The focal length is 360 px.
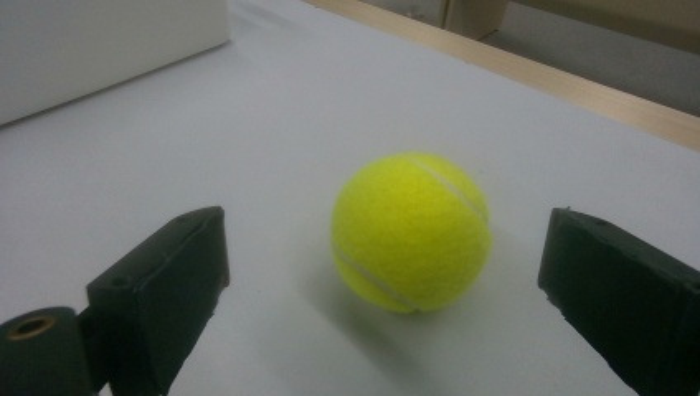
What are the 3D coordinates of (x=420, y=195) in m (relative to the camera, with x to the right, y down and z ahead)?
(0.025, -0.001, 0.130)

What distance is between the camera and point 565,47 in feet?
6.281

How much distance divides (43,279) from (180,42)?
0.722 feet

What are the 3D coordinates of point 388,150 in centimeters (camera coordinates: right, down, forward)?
(2.7, -3.2, 24.6)

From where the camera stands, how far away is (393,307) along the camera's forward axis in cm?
14.4

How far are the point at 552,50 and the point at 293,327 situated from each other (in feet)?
7.241

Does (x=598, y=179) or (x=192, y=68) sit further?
(x=192, y=68)

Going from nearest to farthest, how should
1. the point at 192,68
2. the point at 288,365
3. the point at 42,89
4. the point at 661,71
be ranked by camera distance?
the point at 288,365
the point at 42,89
the point at 192,68
the point at 661,71

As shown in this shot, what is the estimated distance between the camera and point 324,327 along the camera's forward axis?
0.163 meters

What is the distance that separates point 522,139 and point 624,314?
0.688ft

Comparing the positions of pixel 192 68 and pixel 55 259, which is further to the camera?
pixel 192 68

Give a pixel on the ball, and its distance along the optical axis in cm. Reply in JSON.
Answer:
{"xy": [410, 230], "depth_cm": 12.6}

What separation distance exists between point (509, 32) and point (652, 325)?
91.32 inches

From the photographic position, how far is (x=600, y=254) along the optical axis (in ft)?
0.249

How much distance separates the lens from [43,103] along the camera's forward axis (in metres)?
0.259

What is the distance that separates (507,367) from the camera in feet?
0.500

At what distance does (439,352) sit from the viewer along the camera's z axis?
156 mm

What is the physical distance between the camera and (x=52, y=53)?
0.813 ft
